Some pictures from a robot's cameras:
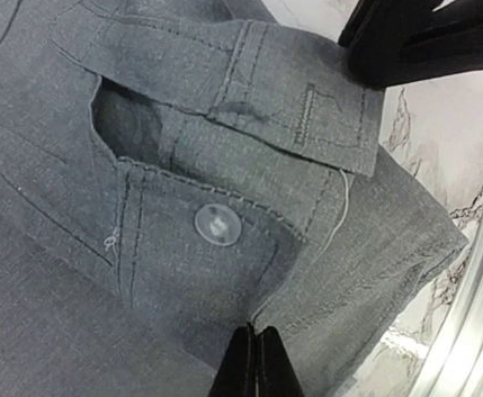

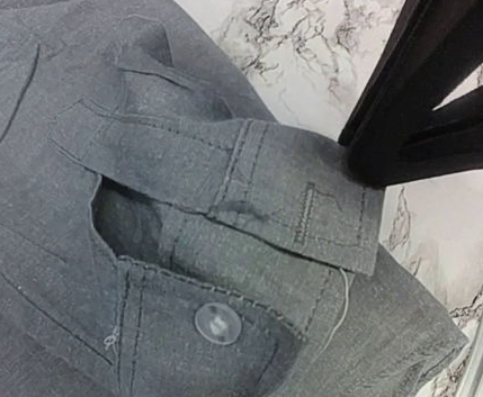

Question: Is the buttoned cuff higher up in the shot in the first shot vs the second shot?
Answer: Yes

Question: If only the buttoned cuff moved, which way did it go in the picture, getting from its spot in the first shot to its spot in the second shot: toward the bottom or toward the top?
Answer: Toward the bottom

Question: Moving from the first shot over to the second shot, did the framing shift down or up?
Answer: Up

